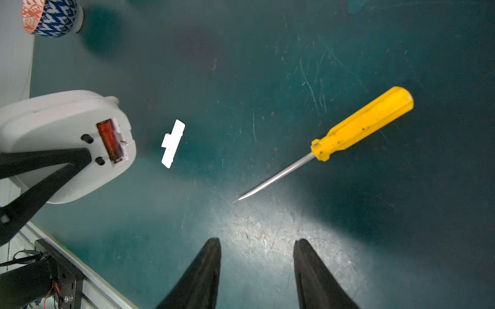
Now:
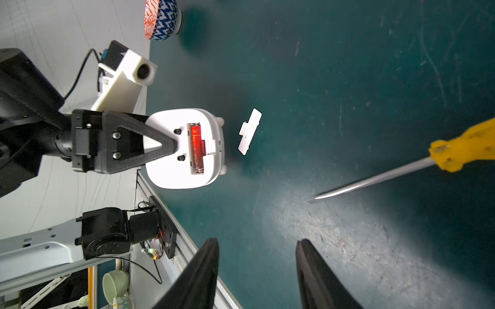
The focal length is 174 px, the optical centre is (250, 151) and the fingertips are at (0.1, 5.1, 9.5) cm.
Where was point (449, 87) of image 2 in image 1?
[319, 101]
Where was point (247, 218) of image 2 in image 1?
[175, 235]
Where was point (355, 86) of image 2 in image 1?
[262, 99]
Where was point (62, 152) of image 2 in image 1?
out of view
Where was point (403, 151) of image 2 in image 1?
[297, 150]
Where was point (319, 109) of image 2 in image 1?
[237, 118]
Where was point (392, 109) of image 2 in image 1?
[288, 118]
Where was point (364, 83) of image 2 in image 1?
[268, 97]
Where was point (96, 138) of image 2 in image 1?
out of view
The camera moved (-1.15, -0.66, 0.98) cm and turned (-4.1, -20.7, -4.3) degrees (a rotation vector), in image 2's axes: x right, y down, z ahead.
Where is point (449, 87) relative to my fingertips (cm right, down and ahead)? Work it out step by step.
Same point in image 1: (319, 101)
Lens distortion: small, but non-square pixels can throw off triangulation
Depth ~ 10.8 cm
Right of the camera ~ 12.4 cm
Down from the camera ~ -3.7 cm
From the fingertips = (right, down, depth) - fingertips = (12.4, -3.7, 10.8) - (0.1, 5.1, 9.5) = (12.3, -8.8, 1.3) cm
Would closing now pinch that exact spot? no
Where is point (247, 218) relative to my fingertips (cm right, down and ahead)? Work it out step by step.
Same point in image 1: (175, 235)
Lens distortion: small
With the camera's turn undone = (175, 235) rotated by (4.1, 20.7, 4.3) degrees = (238, 211)
Parallax in x = 238 - 247 = -9 px, too small to triangulate
Depth ~ 22.6 cm
Right of the camera ~ -0.4 cm
Down from the camera ~ 8.1 cm
From the fingertips = (right, down, depth) - fingertips = (-0.4, 8.1, 22.6) - (0.1, 5.1, 9.5) = (-0.5, 3.0, 13.1) cm
Would closing now pinch that exact spot? no
